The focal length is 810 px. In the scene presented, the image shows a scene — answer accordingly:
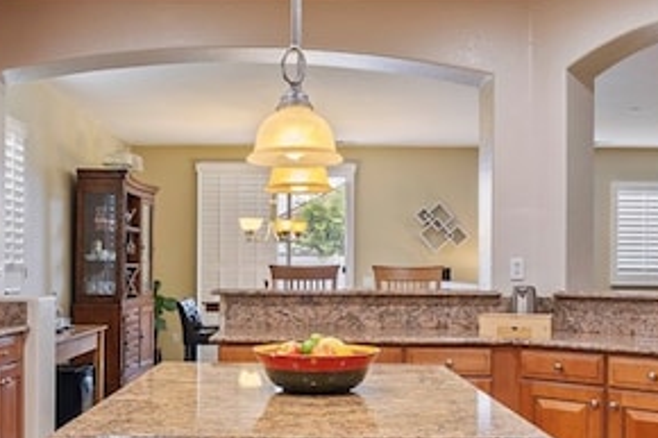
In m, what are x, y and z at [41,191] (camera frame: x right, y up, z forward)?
(-2.16, 0.20, 6.04)

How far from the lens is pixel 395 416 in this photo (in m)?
1.85

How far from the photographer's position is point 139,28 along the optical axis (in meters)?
4.27

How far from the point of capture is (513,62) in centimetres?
434

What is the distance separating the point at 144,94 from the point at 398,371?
4604mm

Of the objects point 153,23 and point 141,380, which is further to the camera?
point 153,23

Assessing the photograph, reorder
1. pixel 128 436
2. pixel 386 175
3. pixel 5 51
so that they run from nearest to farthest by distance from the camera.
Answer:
1. pixel 128 436
2. pixel 5 51
3. pixel 386 175

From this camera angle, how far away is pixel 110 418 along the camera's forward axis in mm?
1760

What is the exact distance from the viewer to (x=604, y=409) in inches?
137

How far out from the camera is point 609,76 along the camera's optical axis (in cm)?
636

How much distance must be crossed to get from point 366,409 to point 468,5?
295 centimetres

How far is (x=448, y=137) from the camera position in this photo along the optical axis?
28.8 feet

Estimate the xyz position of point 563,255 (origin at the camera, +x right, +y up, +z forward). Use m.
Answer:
(1.19, -0.19, 4.18)

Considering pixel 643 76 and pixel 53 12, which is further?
pixel 643 76

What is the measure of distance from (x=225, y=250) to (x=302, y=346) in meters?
6.96

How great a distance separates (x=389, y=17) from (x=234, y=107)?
9.94 ft

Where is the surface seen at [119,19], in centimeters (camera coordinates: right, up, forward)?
(-110, 103, 427)

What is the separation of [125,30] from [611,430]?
10.0ft

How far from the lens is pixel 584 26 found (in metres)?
4.17

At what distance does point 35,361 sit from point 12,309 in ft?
0.99

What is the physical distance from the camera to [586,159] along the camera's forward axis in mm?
4313

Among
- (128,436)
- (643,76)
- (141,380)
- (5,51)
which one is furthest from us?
(643,76)

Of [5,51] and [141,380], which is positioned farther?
[5,51]
